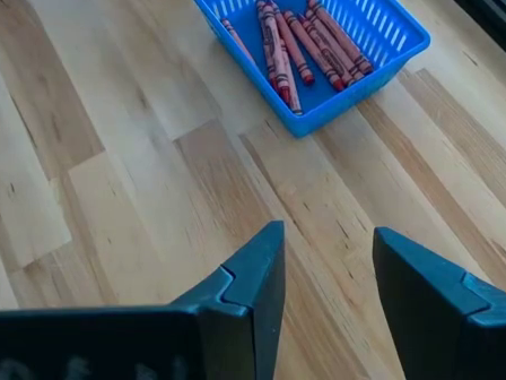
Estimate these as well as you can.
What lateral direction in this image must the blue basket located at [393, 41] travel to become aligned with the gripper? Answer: left
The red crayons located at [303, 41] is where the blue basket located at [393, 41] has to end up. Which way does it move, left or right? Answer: left
